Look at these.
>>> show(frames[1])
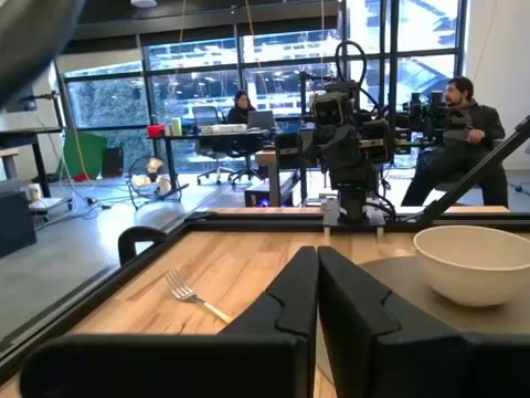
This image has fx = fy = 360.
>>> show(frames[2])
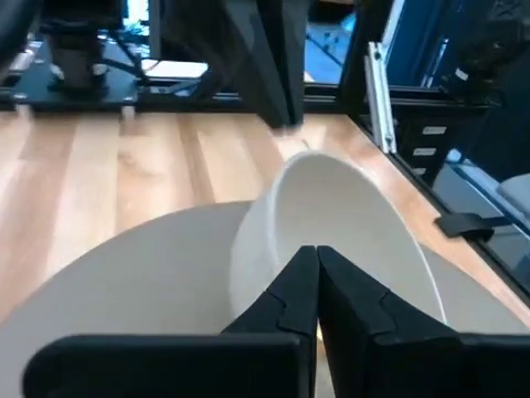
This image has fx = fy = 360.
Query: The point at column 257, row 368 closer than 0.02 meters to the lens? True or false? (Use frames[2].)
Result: false
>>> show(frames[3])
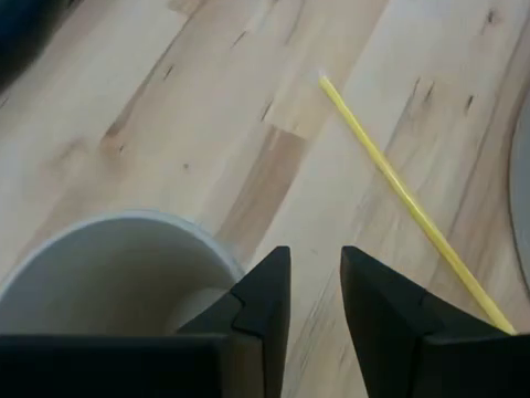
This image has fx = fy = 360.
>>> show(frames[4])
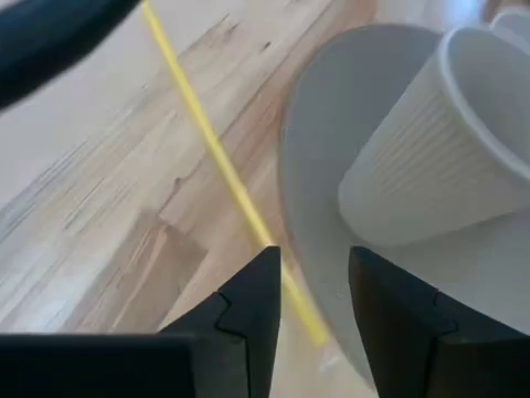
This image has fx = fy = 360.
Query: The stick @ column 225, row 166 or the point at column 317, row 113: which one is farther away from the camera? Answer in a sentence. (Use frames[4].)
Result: It would be the point at column 317, row 113.
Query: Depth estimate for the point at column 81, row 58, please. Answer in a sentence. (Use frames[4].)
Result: I'd estimate 0.21 meters.
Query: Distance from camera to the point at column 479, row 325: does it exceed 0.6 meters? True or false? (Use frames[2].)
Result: false
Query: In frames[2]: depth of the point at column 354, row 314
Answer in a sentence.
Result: Its depth is about 0.07 meters.
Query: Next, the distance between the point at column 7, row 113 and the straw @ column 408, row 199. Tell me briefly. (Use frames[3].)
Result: Straight line: 0.28 meters.
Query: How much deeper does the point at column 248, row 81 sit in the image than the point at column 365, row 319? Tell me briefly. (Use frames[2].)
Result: 0.10 meters behind.
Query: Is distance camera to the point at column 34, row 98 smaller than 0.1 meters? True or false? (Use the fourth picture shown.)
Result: false
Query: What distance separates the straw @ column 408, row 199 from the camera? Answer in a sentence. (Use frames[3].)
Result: I'd estimate 0.21 meters.
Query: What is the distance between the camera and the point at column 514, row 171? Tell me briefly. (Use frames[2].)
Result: 2.00 meters, roughly.
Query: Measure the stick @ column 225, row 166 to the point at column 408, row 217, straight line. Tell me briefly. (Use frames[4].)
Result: Estimated: 0.11 meters.
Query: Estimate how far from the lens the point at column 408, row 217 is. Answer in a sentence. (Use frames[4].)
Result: I'd say 0.18 meters.
